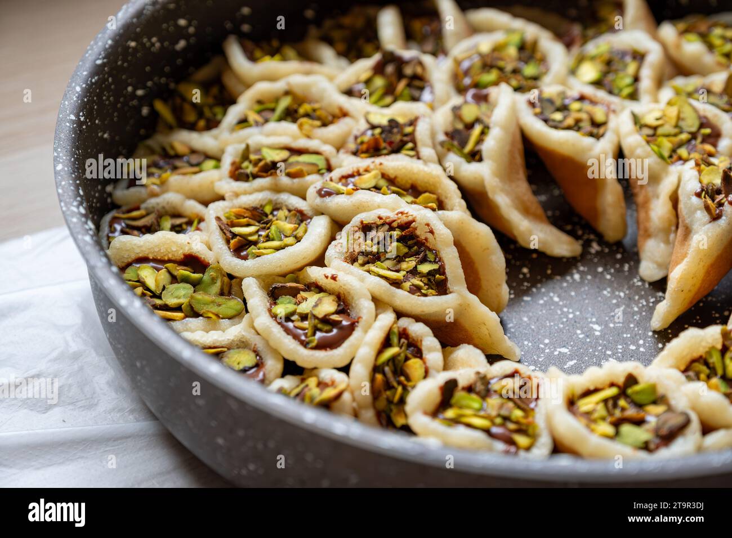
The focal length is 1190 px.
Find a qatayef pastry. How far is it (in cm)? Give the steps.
Location: (429, 196)
Opposite edges: (338, 168), (505, 265)
Span in pixels = √((505 - 338)² + (265 - 168)²) = 193 px
Physical span ≈ 7.3 cm
Distance = focal length · physical span / span in pixels = 1190 · 7.3 / 193 = 45.0 cm
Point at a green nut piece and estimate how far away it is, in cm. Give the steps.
Location: (215, 305)
Opposite edges: (188, 299), (243, 310)
Span in pixels = √((243 - 188)² + (310 - 299)²) = 56 px
Physical span ≈ 2.0 cm
Distance = focal length · physical span / span in pixels = 1190 · 2.0 / 56 = 42.5 cm
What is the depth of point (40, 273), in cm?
50.6
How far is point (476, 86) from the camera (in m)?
0.511
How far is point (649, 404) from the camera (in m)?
0.387
